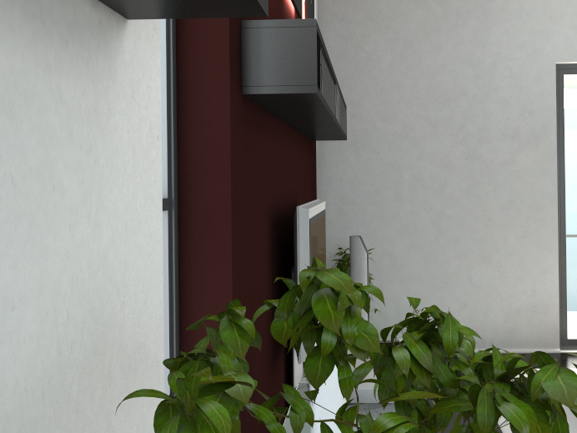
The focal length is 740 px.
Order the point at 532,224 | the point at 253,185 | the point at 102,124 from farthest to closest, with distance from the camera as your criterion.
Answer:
the point at 532,224
the point at 253,185
the point at 102,124

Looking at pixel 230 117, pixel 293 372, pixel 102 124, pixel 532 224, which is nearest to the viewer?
pixel 102 124

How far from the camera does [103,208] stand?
1.47 metres

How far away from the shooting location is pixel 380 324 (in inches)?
275

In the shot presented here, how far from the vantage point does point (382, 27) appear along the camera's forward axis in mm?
6832

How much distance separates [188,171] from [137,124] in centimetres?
111

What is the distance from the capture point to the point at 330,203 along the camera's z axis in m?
6.97

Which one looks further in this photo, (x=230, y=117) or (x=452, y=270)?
(x=452, y=270)

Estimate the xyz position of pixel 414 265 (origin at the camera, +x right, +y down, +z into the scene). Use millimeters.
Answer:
(1186, 462, 6911)

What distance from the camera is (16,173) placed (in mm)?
1116

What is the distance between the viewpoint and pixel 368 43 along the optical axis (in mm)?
6856

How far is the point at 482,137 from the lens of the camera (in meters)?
6.78

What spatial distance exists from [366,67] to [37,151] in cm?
594

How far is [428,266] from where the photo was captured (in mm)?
6895

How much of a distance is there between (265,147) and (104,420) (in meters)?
2.30

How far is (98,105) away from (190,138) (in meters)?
1.33

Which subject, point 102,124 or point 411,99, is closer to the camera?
point 102,124

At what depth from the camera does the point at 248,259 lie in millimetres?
3149

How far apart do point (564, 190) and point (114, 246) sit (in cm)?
606

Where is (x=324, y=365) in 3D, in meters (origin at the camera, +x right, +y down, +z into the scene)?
(0.06, 0.23, 1.16)

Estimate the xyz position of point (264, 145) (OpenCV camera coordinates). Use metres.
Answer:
(-0.12, -0.35, 3.62)

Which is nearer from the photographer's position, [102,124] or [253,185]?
[102,124]

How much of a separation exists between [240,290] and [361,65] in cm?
437
